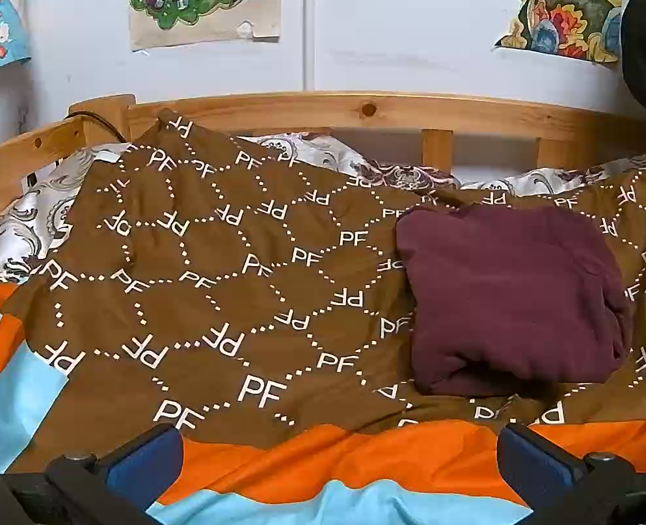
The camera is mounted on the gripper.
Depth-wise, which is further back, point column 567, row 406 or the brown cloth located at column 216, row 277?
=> the brown cloth located at column 216, row 277
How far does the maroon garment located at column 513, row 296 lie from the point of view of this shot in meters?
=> 0.403 m
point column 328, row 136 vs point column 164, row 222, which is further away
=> point column 328, row 136
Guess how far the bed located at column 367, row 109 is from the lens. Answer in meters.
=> 0.711 m
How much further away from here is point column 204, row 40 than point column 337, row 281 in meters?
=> 0.206 m
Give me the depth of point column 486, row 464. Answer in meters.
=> 0.274 m
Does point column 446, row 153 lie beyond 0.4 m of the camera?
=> yes
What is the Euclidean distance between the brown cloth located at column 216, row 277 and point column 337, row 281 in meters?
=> 0.132 m
